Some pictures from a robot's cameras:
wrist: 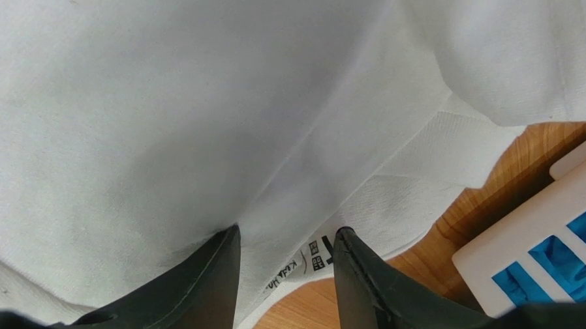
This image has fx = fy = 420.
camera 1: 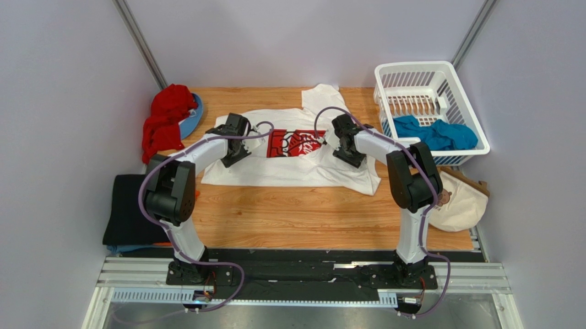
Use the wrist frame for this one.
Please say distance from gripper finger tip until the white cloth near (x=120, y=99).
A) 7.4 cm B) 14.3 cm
A) 7.4 cm
